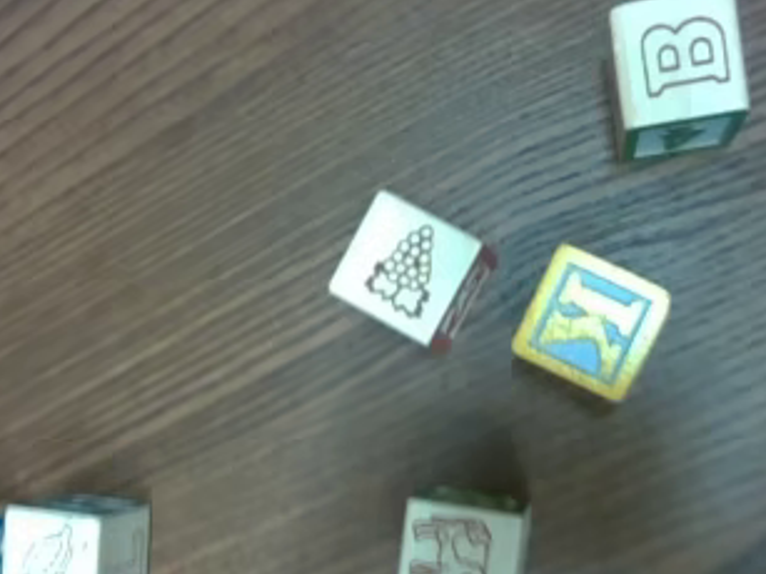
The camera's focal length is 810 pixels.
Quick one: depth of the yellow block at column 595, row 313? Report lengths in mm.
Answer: That's 197 millimeters.
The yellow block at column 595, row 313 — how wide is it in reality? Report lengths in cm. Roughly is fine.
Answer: The yellow block at column 595, row 313: about 3 centimeters.
